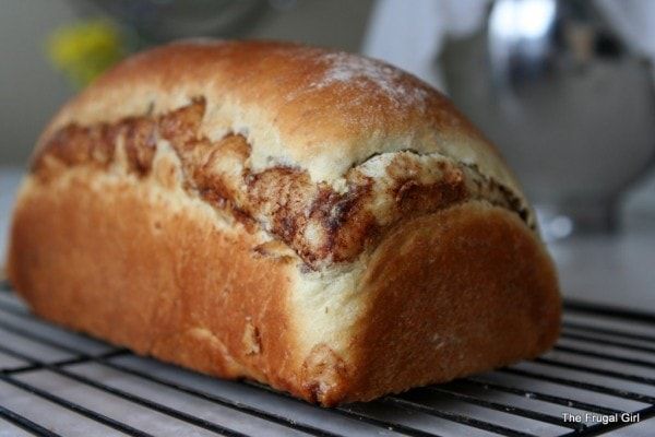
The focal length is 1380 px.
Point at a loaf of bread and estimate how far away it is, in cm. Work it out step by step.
Location: (283, 224)
Opposite edges: (25, 180), (554, 272)
Span in the image = sqrt((554 - 25)^2 + (272 - 180)^2) = 537 px
Actual span: about 19.0 cm
Depth = focal length * actual span / span in the image = 1380 * 19.0 / 537 = 48.8 cm
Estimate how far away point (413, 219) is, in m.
0.460
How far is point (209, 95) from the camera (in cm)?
51.9
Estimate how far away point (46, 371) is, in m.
0.530
